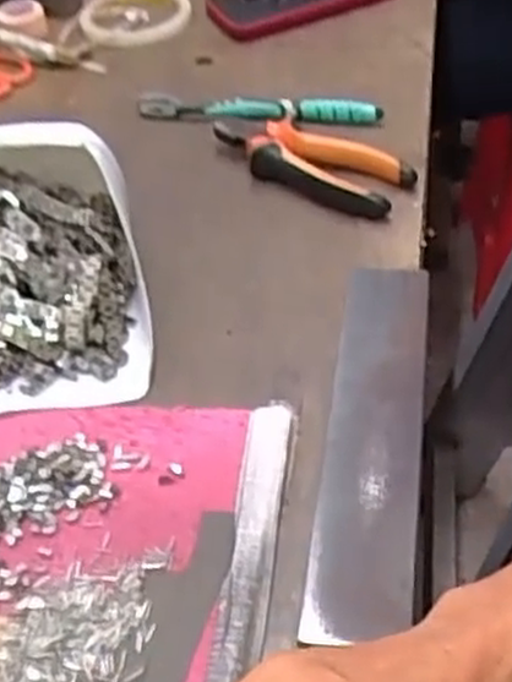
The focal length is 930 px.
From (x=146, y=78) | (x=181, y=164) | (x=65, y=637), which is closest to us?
(x=65, y=637)

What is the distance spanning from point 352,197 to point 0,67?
13.86 inches

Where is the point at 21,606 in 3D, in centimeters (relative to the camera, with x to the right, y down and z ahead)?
(-10.3, 11.9, 42.2)

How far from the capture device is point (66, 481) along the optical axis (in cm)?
46.5

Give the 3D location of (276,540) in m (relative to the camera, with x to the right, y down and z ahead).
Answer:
(0.010, 0.094, 0.435)

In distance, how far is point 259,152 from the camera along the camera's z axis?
0.654m

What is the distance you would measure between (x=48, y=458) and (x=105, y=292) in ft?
0.370

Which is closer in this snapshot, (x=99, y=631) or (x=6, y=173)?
(x=99, y=631)

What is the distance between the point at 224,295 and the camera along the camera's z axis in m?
0.570

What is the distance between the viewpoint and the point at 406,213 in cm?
60.5

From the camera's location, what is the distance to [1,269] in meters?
0.533

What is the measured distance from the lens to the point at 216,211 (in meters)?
0.629

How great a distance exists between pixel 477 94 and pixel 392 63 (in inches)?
21.98

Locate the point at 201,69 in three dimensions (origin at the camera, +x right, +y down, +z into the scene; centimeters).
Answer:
(-4.4, -22.9, 79.8)

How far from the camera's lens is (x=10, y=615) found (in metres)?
0.419

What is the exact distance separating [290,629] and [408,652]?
0.327 ft

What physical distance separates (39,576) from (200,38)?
512 mm

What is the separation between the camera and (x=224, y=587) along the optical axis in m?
0.420

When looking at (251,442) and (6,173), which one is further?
(6,173)

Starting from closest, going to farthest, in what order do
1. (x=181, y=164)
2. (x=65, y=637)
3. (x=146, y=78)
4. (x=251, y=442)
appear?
1. (x=65, y=637)
2. (x=251, y=442)
3. (x=181, y=164)
4. (x=146, y=78)

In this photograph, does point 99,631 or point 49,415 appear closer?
point 99,631

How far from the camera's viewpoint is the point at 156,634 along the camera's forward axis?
1.326 ft

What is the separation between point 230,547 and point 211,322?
163 mm
